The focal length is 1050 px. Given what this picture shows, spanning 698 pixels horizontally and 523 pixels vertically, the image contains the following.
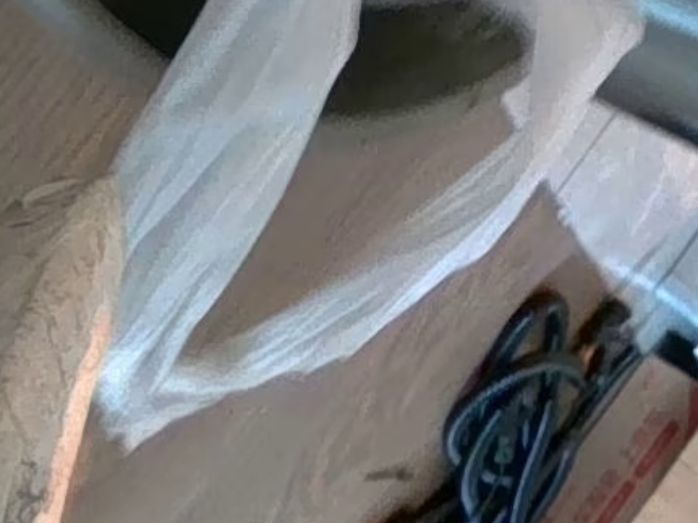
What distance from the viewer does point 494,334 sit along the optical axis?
1071mm

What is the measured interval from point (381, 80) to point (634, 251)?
1083 mm

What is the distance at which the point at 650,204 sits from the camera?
3.853ft

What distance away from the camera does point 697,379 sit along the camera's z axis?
1.427 meters

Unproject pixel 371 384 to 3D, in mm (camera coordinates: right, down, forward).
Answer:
(22, 110, 931)

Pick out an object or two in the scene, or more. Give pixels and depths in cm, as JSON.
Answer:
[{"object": "cardboard box", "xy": [672, 486], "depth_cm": 133.9}]

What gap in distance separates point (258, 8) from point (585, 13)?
0.075 m

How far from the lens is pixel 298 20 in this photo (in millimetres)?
124

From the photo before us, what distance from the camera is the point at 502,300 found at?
1042 mm

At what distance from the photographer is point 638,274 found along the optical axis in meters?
1.258

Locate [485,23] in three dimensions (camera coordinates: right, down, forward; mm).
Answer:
(25, -43, 186)

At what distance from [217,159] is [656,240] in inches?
46.31

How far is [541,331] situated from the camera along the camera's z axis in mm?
1118

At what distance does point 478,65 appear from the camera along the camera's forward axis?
0.187 metres
